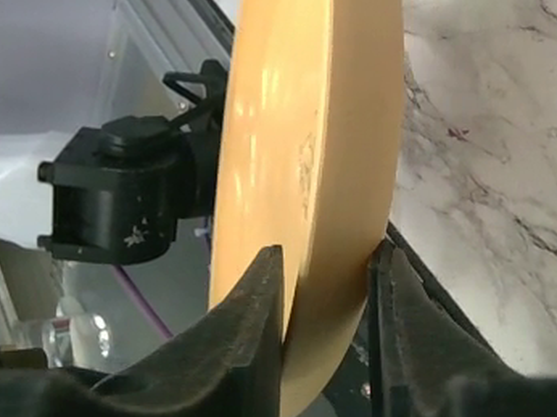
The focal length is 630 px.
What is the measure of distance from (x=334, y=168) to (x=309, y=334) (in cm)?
3.7

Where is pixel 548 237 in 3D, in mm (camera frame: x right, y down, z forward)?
(130, 14, 291)

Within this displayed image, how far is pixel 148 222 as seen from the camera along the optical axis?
0.405 meters

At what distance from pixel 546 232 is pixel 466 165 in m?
0.057

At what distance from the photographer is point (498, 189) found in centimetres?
31.0

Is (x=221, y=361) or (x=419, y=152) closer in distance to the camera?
(x=221, y=361)

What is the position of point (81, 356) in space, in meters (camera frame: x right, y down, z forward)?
(-0.260, 0.197, 0.892)

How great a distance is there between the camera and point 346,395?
17.29 inches

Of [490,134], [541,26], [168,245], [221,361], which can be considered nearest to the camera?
[221,361]

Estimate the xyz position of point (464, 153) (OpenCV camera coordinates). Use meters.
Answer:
(0.099, -0.029, 0.325)

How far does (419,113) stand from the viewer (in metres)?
0.348

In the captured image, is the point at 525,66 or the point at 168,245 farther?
the point at 168,245

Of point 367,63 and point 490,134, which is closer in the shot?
point 367,63

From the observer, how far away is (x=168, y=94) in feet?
1.970

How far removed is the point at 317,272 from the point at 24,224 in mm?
313

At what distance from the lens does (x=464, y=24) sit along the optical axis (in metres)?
0.312

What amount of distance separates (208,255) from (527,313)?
329 mm

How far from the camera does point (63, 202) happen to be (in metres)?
0.394

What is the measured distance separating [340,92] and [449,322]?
4.7 centimetres

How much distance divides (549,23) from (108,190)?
260mm

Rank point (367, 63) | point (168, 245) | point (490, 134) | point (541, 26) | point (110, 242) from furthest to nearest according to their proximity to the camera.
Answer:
point (168, 245), point (110, 242), point (490, 134), point (541, 26), point (367, 63)

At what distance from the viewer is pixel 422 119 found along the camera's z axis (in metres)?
0.347

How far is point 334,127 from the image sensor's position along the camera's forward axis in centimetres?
11.8
